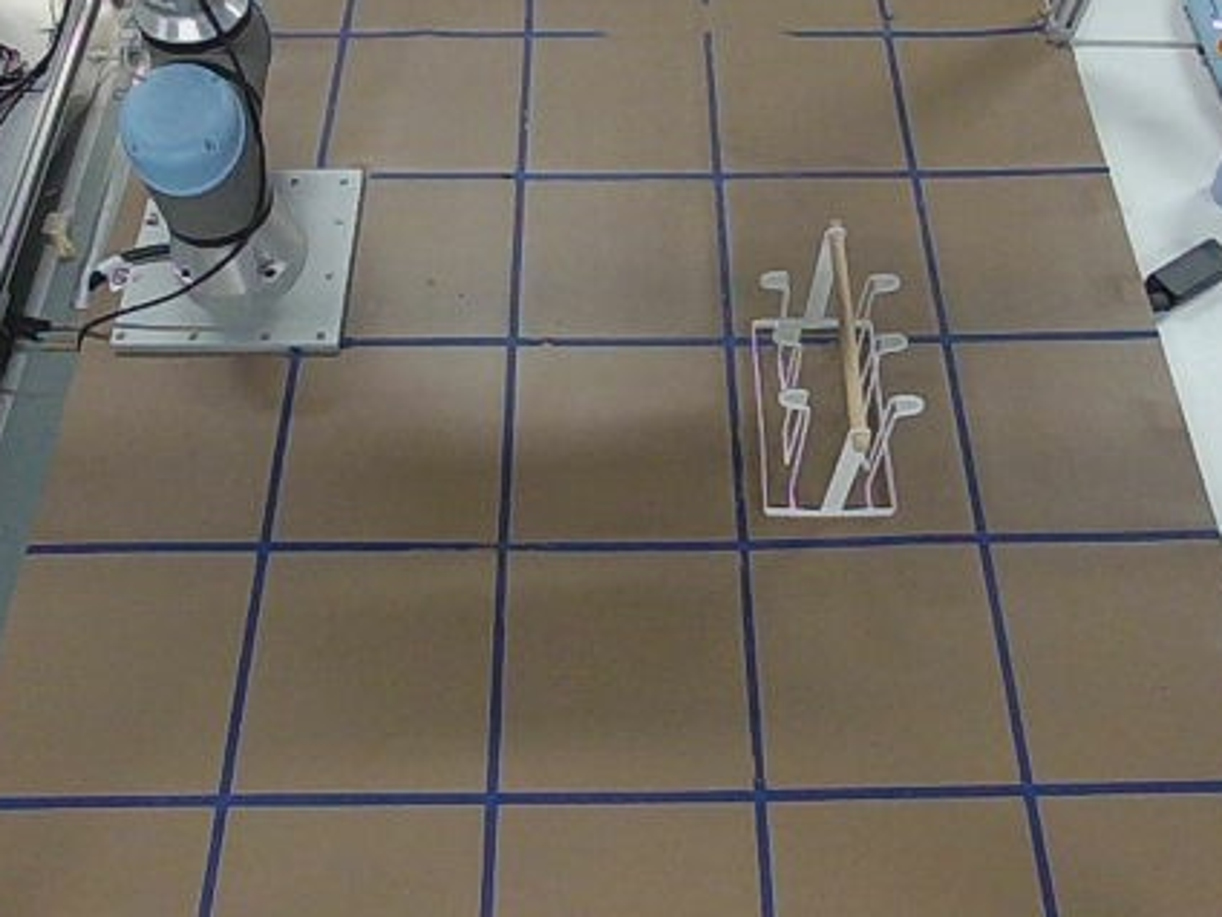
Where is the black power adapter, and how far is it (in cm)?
(1168, 286), 127.6 cm
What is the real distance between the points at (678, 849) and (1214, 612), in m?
0.56
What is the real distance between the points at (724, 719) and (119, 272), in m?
0.83
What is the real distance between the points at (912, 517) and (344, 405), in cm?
60.7
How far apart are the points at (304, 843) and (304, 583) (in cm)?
24.0
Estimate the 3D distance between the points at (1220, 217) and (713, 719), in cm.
93.7
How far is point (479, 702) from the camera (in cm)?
98.3
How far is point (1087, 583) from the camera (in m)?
1.04
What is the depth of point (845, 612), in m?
1.03
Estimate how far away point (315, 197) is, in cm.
127.0
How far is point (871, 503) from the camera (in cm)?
108.0
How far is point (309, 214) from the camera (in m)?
1.24
